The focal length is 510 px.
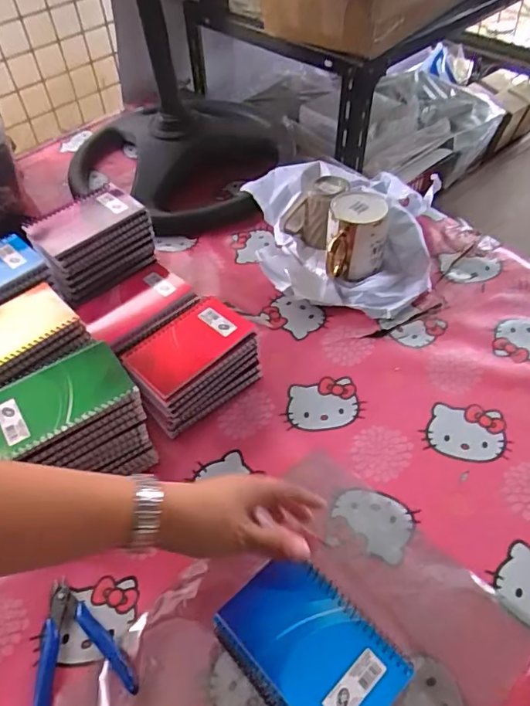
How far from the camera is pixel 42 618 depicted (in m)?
0.461

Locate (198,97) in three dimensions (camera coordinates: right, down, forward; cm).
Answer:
(-14.5, -56.1, 112.0)

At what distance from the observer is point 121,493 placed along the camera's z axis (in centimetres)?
36.4

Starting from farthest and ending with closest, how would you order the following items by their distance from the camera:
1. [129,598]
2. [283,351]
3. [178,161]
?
[178,161] → [283,351] → [129,598]

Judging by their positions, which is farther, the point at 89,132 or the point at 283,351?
the point at 89,132

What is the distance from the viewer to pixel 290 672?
378 mm

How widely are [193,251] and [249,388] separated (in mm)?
274

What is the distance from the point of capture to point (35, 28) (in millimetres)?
904

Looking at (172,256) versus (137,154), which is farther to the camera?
(137,154)

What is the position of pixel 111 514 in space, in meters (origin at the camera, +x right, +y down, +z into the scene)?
(-0.107, 0.112, 0.354)

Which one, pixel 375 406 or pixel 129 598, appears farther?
pixel 375 406

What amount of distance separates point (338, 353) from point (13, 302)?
0.379 m

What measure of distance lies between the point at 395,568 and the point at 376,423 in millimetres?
159

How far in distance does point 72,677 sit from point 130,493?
19.3cm

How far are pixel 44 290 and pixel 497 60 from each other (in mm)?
1514

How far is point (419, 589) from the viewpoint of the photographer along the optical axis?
0.458 meters

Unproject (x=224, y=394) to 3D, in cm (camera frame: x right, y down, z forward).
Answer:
(-4.7, 4.8, 59.4)

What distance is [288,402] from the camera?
0.595 meters

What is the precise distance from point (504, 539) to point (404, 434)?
0.456ft

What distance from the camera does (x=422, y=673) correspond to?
419mm

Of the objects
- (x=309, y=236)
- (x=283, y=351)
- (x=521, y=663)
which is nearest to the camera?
(x=521, y=663)

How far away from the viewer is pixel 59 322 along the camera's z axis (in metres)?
0.526

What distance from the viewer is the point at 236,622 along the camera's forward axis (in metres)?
0.399
